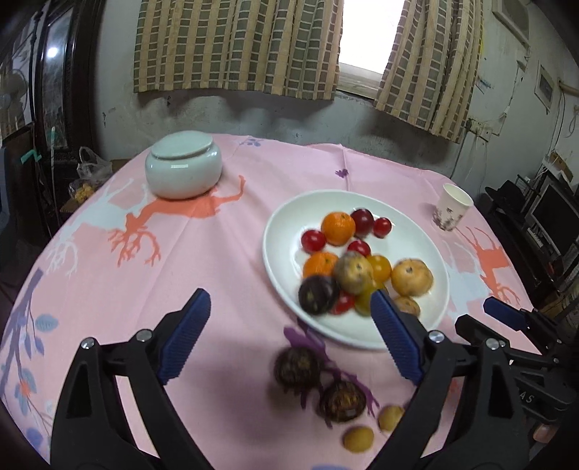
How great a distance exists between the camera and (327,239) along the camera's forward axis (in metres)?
0.289

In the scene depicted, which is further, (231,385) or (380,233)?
(380,233)

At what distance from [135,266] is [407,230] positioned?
0.393 meters

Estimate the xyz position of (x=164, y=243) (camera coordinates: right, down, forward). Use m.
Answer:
(-0.163, 0.018, 0.258)

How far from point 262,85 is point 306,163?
1.555ft

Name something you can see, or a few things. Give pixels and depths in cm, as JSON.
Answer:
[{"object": "paper cup", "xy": [452, 211], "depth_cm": 32.7}, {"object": "lidded white jar", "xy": [183, 170], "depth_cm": 29.7}, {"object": "white plate", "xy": [285, 231], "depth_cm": 29.0}, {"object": "pink cloth", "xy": [181, 260], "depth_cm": 24.3}]

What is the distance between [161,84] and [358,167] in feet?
2.799

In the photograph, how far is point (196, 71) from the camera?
2.324ft

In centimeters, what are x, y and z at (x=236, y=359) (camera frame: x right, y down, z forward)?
(-4.9, 12.0, 17.5)

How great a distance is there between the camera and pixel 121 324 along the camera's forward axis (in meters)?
0.166

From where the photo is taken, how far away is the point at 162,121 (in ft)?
2.876

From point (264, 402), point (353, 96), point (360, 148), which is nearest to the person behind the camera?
point (264, 402)

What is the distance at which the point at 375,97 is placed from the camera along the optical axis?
0.781 metres

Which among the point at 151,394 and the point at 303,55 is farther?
the point at 303,55

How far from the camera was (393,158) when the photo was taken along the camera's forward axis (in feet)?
3.175

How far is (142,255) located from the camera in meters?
0.235

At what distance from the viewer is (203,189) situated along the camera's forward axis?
0.339 m

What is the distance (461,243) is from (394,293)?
25.5 cm
